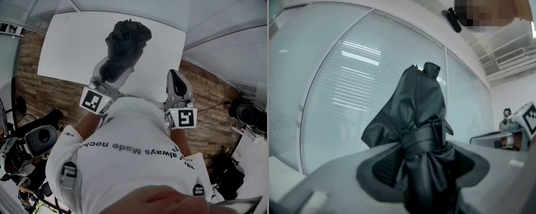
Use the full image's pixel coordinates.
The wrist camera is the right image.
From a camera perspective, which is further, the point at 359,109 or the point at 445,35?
the point at 445,35

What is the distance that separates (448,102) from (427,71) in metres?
0.870

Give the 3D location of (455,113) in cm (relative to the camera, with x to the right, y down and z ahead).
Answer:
(64.2, 8.2, 84.7)

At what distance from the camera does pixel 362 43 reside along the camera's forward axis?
544mm

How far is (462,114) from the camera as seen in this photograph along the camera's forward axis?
2.952 feet

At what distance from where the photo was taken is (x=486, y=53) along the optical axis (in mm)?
1592

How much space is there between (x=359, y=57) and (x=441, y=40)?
1.358m

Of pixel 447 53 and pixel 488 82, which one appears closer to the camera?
pixel 447 53

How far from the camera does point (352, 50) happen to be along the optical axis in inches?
20.12

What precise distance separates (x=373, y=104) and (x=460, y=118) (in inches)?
40.22

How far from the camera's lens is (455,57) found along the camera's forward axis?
109.7 centimetres

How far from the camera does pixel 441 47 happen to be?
0.976 m

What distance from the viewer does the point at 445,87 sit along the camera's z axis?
0.833 metres

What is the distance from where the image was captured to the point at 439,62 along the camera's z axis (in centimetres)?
86.7

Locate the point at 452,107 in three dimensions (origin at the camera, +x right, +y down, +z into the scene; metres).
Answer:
(0.598, 0.015, 0.842)

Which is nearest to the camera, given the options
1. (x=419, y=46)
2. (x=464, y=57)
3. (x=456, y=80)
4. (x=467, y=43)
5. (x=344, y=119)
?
(x=344, y=119)

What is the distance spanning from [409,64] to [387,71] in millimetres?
225
